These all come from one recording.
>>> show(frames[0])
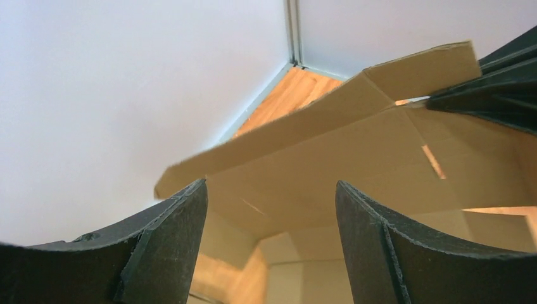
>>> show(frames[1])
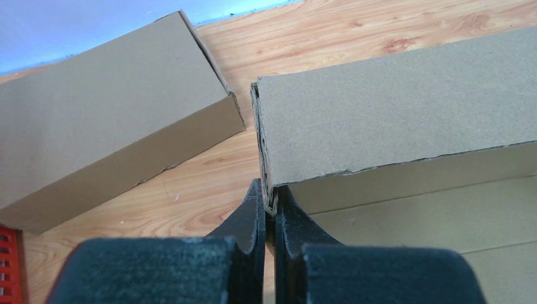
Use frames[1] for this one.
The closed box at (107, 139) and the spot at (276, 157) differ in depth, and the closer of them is the spot at (276, 157).
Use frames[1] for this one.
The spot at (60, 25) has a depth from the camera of 436 mm.
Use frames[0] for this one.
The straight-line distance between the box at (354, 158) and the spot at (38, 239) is 476 mm.
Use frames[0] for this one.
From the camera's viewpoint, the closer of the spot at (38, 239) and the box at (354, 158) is the box at (354, 158).
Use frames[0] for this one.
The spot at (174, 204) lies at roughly 104 mm from the camera.
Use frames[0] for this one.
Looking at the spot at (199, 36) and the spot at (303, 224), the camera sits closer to the spot at (303, 224).
